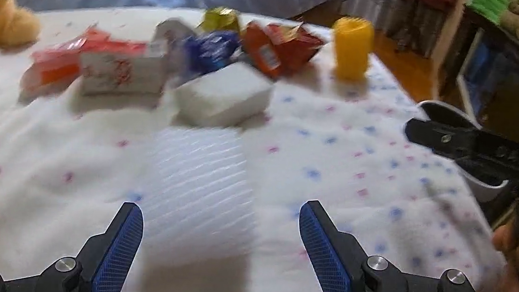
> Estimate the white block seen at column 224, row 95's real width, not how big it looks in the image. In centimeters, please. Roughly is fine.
6
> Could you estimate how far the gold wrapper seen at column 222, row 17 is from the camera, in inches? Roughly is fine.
16
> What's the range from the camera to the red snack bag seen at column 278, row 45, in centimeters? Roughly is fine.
36
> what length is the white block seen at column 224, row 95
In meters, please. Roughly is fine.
0.10
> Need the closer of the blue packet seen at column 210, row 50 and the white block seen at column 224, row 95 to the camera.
white block
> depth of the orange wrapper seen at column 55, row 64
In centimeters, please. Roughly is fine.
29
